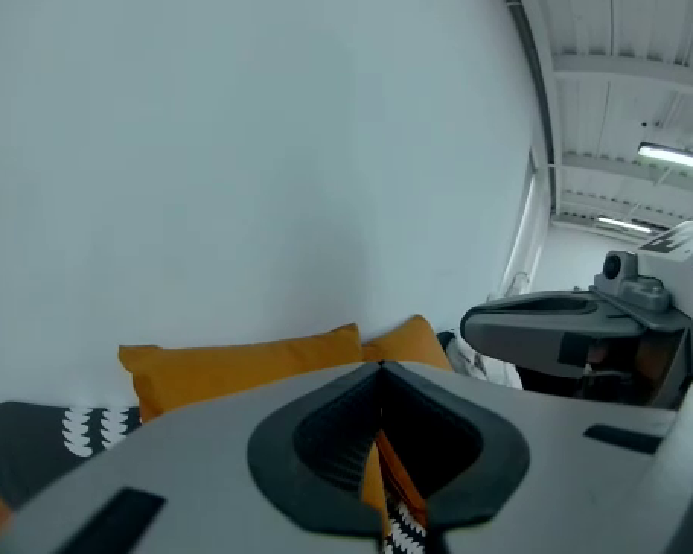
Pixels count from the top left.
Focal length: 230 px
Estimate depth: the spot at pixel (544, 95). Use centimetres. 127.7 centimetres.
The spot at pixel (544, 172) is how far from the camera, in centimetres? 234.5 centimetres.
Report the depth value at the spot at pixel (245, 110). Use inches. 11.6 inches.
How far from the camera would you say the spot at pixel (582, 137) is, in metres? 1.591 metres.
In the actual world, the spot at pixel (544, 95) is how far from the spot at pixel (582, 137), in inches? 40.1 inches.
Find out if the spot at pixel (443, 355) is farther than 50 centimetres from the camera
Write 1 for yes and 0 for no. 1
